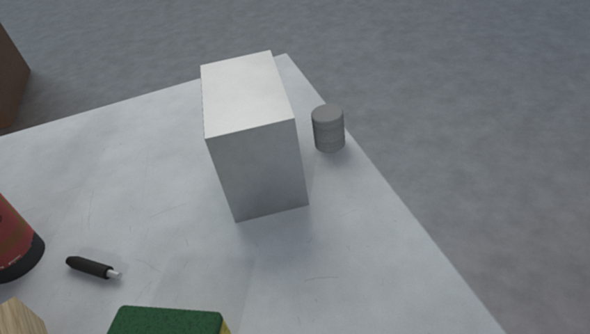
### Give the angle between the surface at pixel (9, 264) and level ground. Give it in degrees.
89

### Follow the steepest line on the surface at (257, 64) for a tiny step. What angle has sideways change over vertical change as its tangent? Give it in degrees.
90

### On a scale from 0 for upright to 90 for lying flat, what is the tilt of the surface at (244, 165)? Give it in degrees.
0

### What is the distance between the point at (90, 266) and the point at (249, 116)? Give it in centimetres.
16.1

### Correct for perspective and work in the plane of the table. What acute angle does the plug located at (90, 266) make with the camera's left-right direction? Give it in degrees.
21

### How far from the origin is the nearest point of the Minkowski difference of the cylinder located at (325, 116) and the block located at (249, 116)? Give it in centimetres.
2.2

